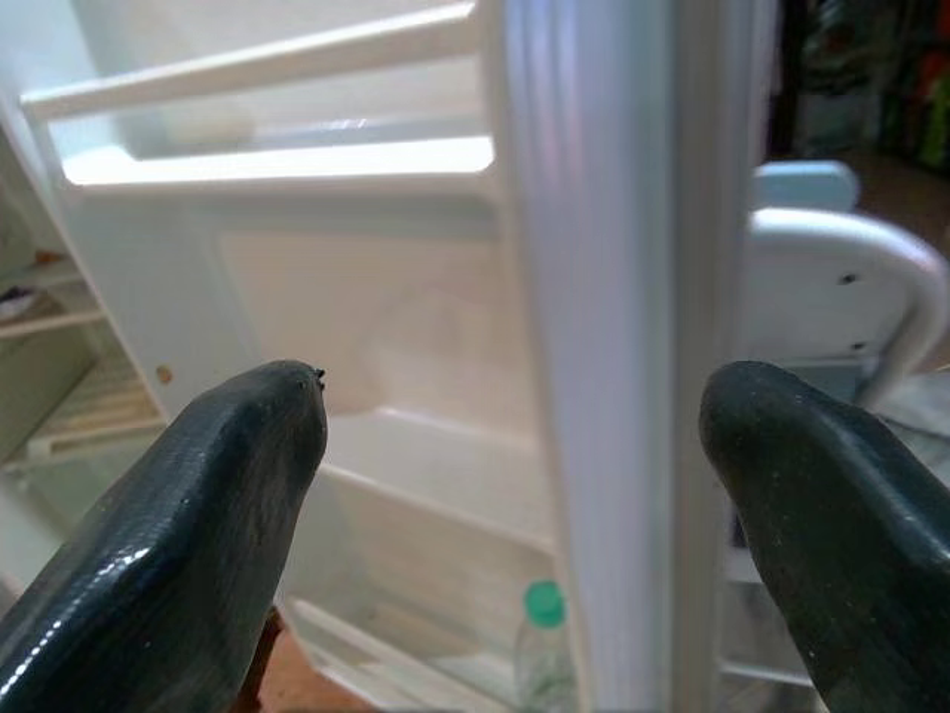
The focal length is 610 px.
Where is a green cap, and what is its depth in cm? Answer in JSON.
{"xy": [542, 597], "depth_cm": 43.8}
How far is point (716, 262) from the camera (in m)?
0.265
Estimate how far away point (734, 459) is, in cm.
9.2
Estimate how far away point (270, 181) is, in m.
0.281
